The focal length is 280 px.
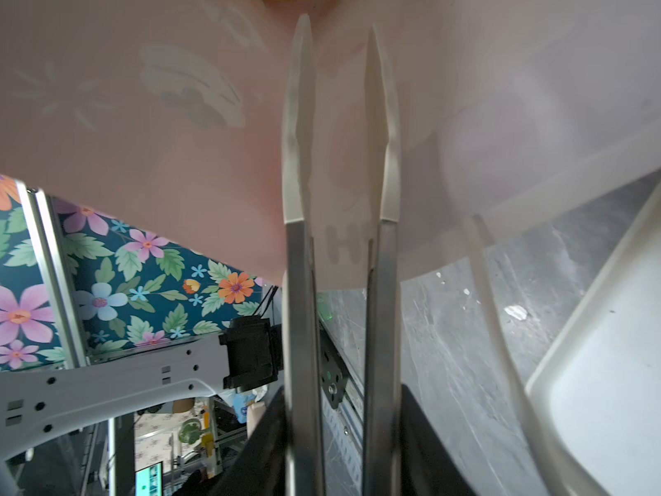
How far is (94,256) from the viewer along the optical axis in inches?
22.32

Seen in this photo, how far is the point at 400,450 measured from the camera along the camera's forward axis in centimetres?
6.6

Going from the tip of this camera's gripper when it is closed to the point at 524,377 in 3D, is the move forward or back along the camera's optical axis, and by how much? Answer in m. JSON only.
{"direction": "forward", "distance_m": 0.076}

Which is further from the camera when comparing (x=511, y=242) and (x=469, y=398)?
(x=469, y=398)

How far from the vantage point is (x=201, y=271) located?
0.674 m

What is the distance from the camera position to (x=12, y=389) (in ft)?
0.779

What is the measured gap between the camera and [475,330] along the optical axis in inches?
7.89

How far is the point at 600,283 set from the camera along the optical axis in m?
0.128

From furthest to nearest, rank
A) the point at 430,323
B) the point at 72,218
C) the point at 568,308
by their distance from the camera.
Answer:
the point at 72,218, the point at 430,323, the point at 568,308

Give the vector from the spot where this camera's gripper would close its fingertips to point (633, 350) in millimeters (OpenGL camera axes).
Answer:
(136, 3, -27)

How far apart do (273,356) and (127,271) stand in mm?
419

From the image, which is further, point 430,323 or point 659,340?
point 430,323

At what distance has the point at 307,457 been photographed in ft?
0.217

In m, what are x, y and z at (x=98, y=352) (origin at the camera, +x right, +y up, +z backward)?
(-0.511, -0.215, -0.642)

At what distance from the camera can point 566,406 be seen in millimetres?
149

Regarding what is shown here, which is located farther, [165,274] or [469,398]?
[165,274]

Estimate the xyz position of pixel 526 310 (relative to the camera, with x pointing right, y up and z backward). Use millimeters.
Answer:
(121, -36, -167)

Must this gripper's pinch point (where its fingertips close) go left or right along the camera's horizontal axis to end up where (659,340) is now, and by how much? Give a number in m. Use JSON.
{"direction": "right", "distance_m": 0.140}

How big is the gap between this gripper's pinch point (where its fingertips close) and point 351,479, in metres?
0.364

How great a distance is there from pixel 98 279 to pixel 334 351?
1.699ft

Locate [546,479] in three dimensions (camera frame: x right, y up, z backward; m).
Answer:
(0.130, -0.130, -0.165)

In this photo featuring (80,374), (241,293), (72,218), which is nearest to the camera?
(80,374)

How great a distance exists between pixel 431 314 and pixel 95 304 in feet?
2.236

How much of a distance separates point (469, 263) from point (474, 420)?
112 mm

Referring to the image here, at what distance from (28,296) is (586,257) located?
2.638ft

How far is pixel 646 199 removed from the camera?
0.115m

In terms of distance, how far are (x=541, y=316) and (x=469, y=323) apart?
2.02 inches
